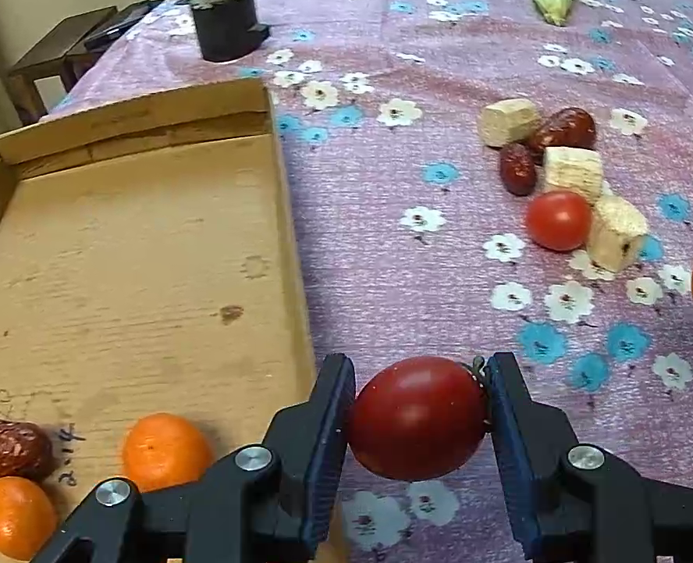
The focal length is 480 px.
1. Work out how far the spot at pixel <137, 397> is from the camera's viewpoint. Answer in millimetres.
189 mm.
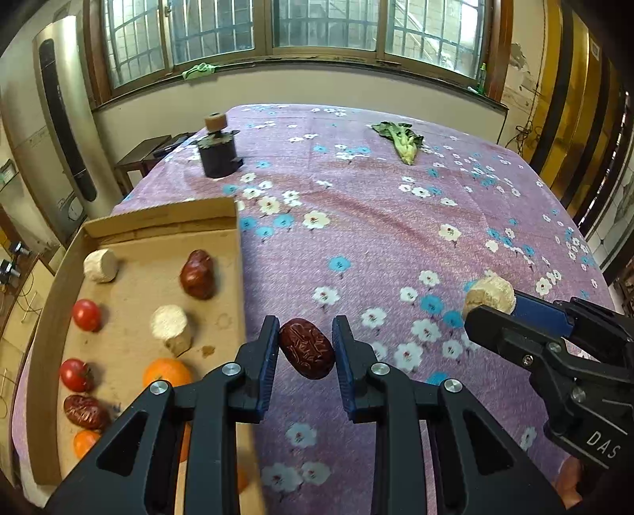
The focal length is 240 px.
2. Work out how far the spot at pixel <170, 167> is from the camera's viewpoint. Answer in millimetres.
343 mm.
